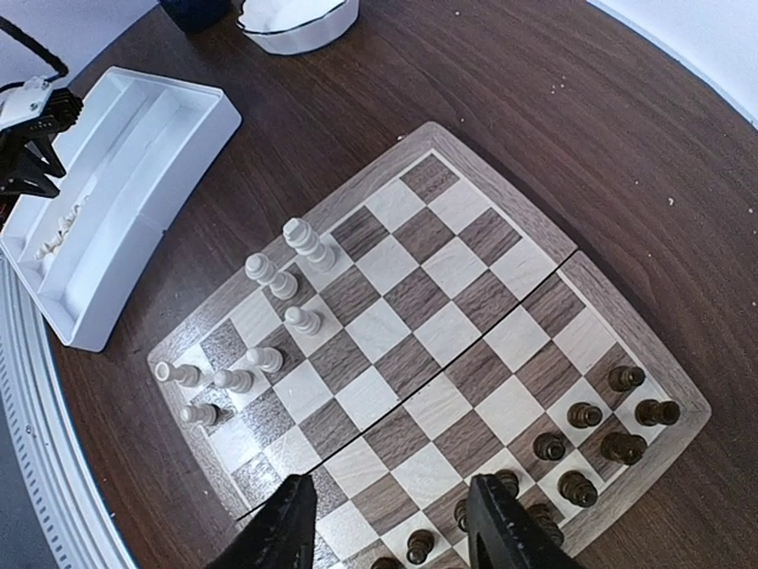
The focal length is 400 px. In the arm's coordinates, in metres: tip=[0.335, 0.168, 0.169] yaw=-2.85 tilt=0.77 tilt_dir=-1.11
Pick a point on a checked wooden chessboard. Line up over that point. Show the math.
Checked wooden chessboard: pixel (456, 338)
Where the gripper would land: (430, 453)
Error right in the image ≈ 0.018 m
Error up in the image ≈ 0.068 m
Image right, in the arm's axes = (cos(yaw), sin(yaw)) = (cos(-2.85), sin(-2.85)) = (-0.958, -0.287)
Image up, in the arm's axes = (-sin(yaw), cos(yaw)) = (0.287, -0.958)
Move = error right · image right + error up · image up = 0.018 · (-0.958, -0.287) + 0.068 · (0.287, -0.958) = (0.002, -0.070) m
Target = tip + move = (0.335, 0.168) + (0.002, -0.070) = (0.337, 0.098) m
Length of the move = √(0.002² + (-0.070)²) = 0.070 m
Lined up before the move (within 0.02 m)? 0.070 ≥ 0.02, so no
